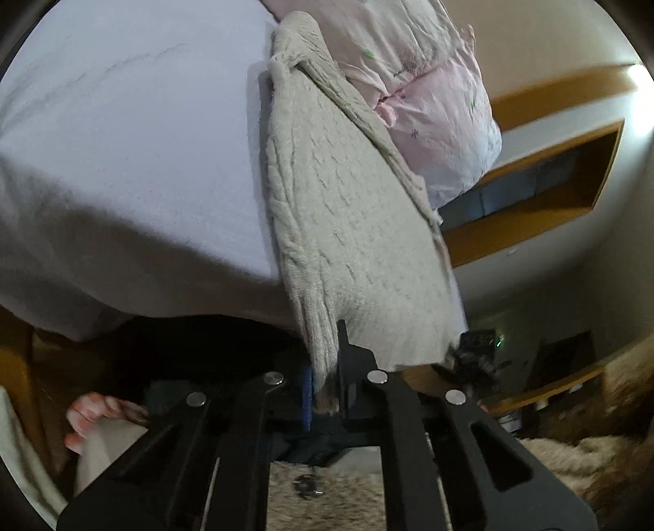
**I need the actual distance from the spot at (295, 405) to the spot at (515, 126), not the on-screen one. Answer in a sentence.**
It comes to 41.9 in.

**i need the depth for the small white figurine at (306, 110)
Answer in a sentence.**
I can't tell, because I don't see any small white figurine.

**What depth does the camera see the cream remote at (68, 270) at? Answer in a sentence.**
I can't see the cream remote here.

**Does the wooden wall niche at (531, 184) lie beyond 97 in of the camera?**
nope

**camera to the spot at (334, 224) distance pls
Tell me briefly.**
Roughly 5.1 in from the viewpoint.

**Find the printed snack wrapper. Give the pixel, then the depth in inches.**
This photo doesn't show any printed snack wrapper.

